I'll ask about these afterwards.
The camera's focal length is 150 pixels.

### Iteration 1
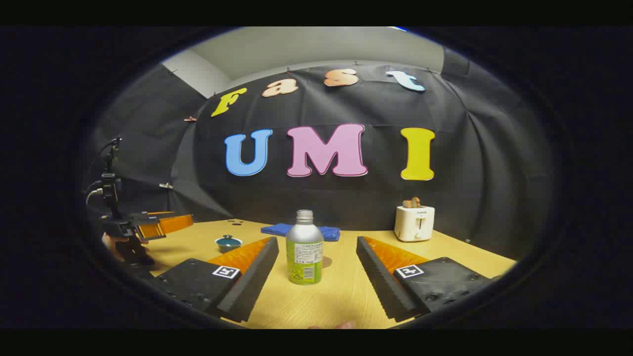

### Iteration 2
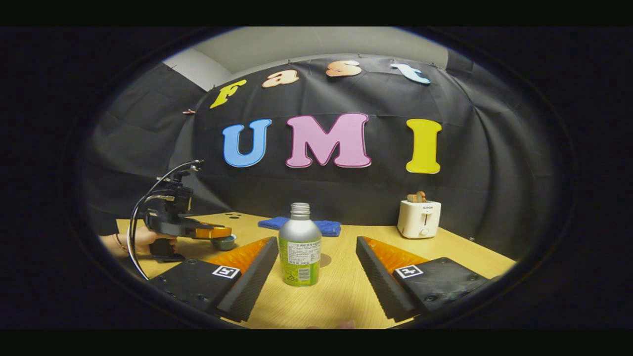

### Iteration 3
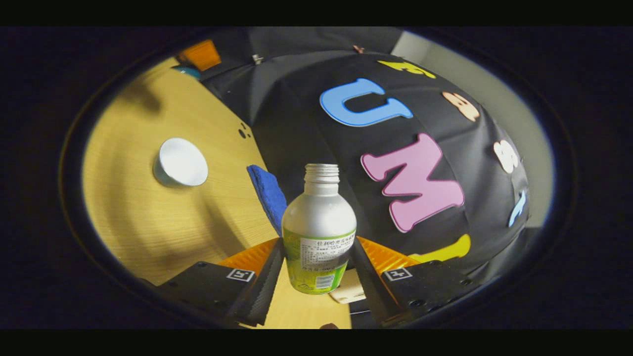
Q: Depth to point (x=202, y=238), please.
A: I'd estimate 5.5 inches.
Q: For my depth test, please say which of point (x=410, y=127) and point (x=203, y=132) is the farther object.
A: Point (x=410, y=127) is farther.
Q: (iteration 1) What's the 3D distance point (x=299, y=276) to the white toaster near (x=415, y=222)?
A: About 17.2 inches apart.
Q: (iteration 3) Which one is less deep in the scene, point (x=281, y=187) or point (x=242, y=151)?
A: Point (x=242, y=151) is closest.
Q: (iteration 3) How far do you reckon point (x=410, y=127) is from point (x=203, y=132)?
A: Straight line: 26.6 inches.
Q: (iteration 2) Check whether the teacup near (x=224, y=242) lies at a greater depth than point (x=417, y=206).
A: No.
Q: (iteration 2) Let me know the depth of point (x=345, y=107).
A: I'd say 22.9 inches.
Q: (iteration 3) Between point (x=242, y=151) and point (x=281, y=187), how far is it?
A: That's roughly 8.5 inches.
